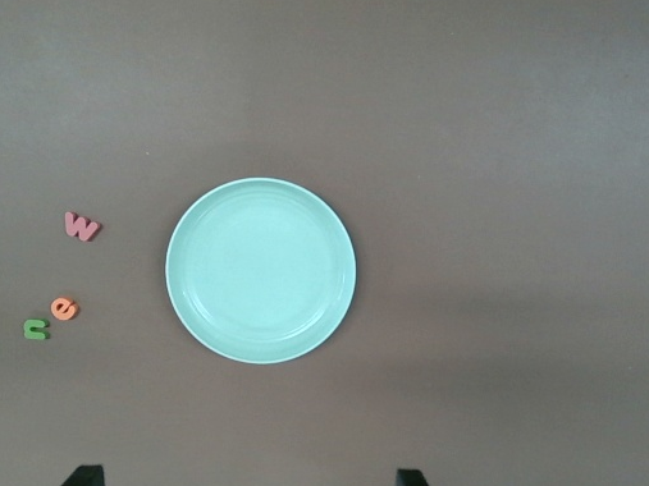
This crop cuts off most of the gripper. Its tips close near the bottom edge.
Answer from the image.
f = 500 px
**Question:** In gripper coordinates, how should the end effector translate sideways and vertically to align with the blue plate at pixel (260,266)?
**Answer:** left 1.5 centimeters, up 5.2 centimeters

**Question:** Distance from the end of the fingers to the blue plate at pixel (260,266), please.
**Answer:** 38.5 centimeters

